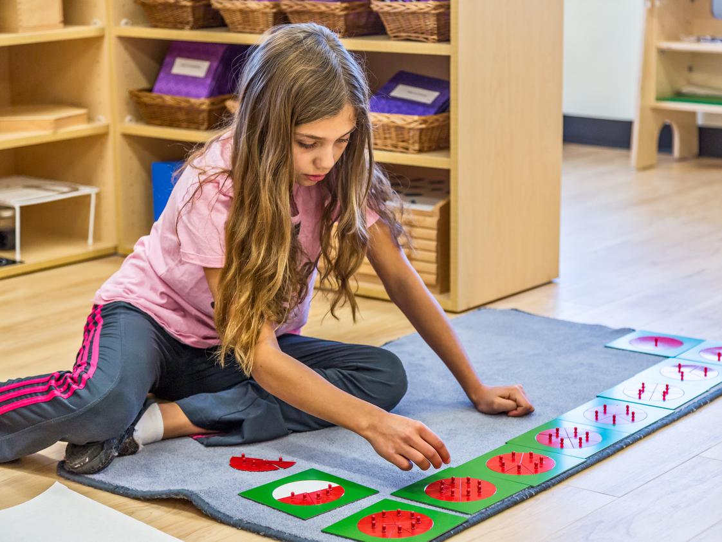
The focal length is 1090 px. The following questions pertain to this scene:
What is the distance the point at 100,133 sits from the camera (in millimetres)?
2861

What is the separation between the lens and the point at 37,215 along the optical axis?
3.06 metres

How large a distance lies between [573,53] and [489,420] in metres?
3.04

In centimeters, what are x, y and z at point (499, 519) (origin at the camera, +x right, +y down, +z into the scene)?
(18, 32, 139)

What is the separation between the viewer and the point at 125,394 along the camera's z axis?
1549mm

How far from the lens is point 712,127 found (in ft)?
13.5

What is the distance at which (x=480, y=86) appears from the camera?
7.64ft

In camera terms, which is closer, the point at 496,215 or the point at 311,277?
the point at 311,277

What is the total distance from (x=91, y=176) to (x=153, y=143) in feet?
0.61

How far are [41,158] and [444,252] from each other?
1249 mm

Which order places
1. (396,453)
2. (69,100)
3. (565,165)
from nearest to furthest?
(396,453) → (69,100) → (565,165)

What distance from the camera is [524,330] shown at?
2.22m

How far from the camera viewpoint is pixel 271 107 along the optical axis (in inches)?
56.7

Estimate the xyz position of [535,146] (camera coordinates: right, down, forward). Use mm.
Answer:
(403, -288, 2527)

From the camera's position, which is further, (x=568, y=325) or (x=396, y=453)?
(x=568, y=325)

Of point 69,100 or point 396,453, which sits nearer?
point 396,453

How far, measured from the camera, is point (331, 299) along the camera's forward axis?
248 cm

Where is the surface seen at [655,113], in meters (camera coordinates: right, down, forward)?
(1.08, -0.58, 4.01)

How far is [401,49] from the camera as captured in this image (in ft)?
7.77

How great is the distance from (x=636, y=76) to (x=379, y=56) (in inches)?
68.9

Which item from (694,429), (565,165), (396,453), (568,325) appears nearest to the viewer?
(396,453)

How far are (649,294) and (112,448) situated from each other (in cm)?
136

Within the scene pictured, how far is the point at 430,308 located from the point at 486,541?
49 centimetres
